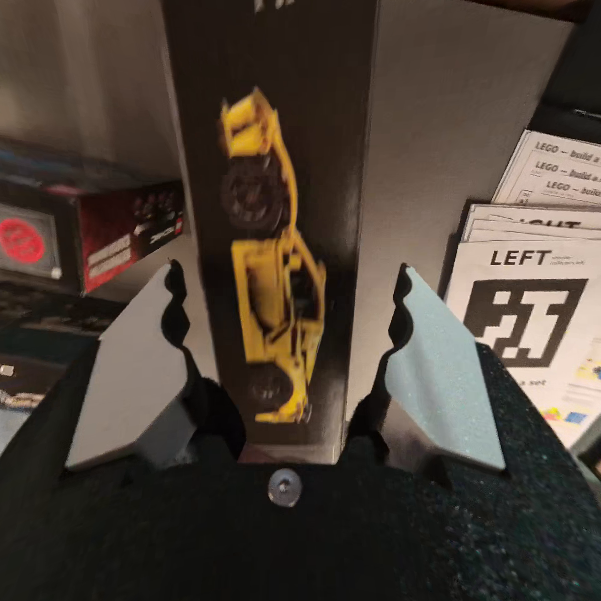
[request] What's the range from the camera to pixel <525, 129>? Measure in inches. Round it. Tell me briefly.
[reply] Its depth is about 13 inches.
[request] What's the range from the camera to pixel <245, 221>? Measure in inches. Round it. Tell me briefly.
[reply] Its depth is about 4 inches.
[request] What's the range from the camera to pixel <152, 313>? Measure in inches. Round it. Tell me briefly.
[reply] Its depth is about 4 inches.
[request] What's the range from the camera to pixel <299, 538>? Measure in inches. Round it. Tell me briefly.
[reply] Its depth is about 2 inches.
